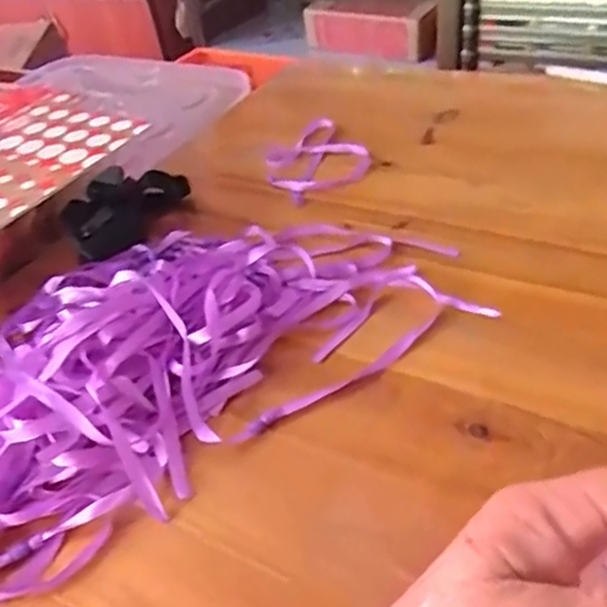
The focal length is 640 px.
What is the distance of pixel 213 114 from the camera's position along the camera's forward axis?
1011 millimetres

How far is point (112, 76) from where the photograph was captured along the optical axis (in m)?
1.21

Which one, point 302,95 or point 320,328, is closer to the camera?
point 320,328

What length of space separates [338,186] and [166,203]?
182 millimetres

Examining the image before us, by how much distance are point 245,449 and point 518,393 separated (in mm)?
189

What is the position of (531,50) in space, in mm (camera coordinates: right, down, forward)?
(516, -571, 1440)

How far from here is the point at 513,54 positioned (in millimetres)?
1451

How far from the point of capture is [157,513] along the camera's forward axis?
395mm

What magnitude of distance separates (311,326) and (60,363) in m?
0.19

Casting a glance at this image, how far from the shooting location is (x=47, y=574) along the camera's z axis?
37.8 cm

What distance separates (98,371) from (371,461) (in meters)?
0.19

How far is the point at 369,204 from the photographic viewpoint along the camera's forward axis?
24.89 inches

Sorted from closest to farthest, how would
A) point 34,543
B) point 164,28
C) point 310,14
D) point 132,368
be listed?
1. point 34,543
2. point 132,368
3. point 310,14
4. point 164,28

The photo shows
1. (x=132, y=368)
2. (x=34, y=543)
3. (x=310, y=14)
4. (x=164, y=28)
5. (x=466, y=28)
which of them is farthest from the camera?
(x=164, y=28)

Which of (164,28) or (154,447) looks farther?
(164,28)

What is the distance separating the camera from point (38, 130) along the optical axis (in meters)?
0.64

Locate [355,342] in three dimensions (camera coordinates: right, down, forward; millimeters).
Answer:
(39, 30, 485)

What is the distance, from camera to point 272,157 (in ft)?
2.31

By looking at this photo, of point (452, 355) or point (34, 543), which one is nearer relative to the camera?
point (34, 543)

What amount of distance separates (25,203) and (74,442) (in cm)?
22.2

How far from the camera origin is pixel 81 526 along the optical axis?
1.287 feet

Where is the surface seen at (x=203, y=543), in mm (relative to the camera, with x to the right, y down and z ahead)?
(-60, 143, 382)

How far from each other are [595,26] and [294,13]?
1.30 m
